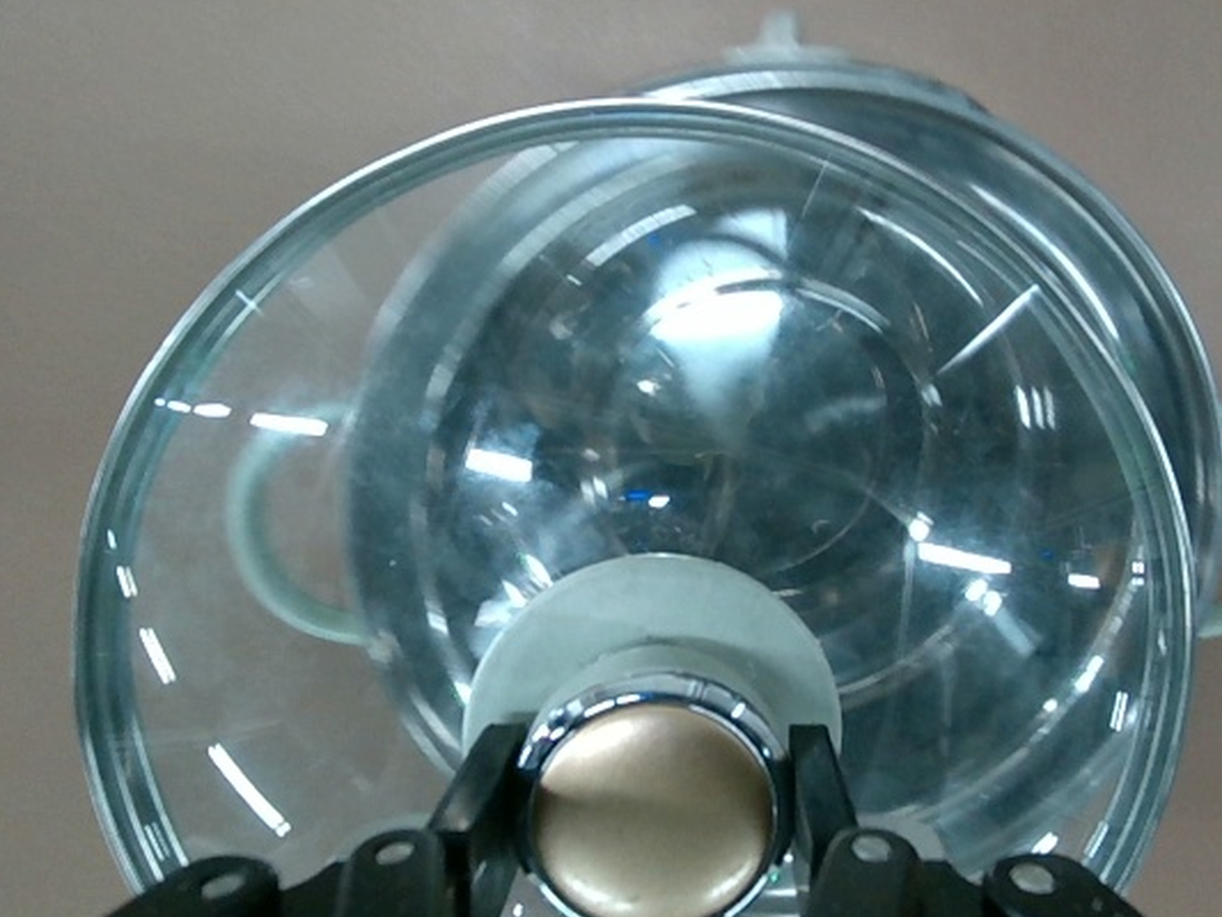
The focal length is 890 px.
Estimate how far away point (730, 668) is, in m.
0.156
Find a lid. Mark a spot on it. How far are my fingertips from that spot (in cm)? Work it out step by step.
Where the fingertips would meet: pixel (655, 772), depth: about 16.4 cm
Lid: pixel (569, 340), depth: about 20.5 cm
Ahead = object depth - fingertip depth = 20.5 - 16.4 = 4.1 cm
Right of the fingertips: about -2.2 cm
Down from the fingertips: about -8.4 cm
Total distance = sqrt(ahead^2 + right^2 + down^2) = sqrt(4.1^2 + (-2.2)^2 + (-8.4)^2) = 9.6 cm
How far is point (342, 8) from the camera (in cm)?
32.7
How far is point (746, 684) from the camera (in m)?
0.150
